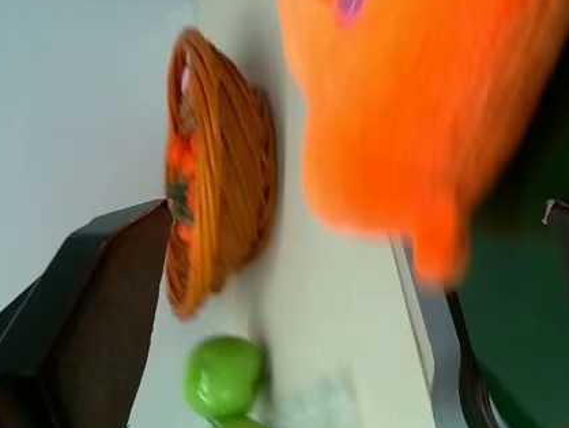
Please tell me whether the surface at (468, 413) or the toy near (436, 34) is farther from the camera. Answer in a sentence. From the camera's viewpoint, the farther of the surface at (468, 413) and the toy near (436, 34) is the surface at (468, 413).
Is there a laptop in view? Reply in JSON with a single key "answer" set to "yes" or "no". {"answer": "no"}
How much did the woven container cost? Can't tell from the photo.
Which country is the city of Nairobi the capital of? Nairobi is the capital of Kenya.
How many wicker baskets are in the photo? There is one wicker basket.
